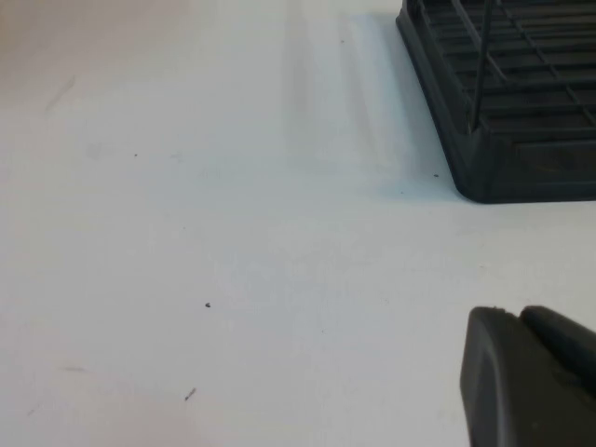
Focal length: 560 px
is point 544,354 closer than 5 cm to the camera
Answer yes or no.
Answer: No
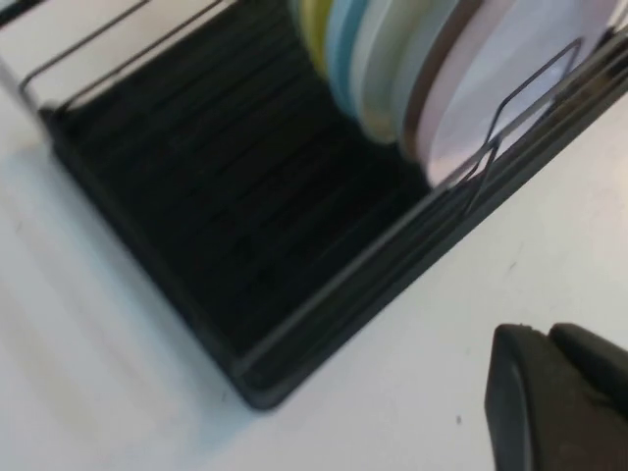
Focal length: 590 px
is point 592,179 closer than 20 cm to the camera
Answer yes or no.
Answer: No
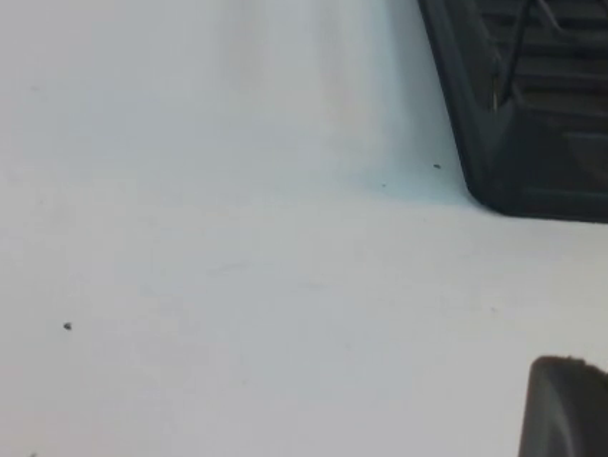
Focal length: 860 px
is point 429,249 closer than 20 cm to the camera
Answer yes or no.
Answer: No
